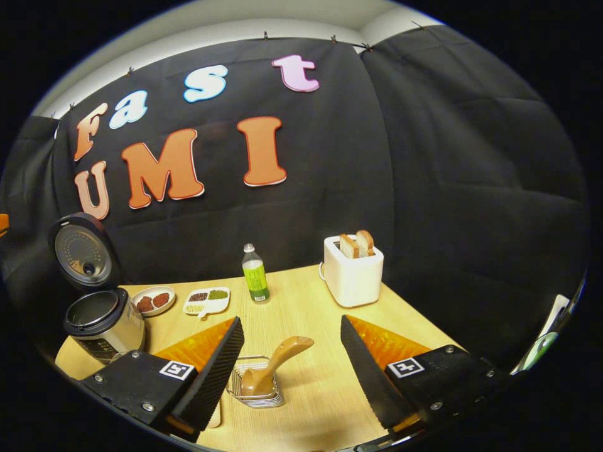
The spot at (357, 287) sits 17.9 inches from the camera.
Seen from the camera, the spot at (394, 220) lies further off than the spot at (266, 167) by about 5.8 inches.
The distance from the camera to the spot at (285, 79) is 25.1 inches.
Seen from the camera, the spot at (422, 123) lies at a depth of 23.9 inches.
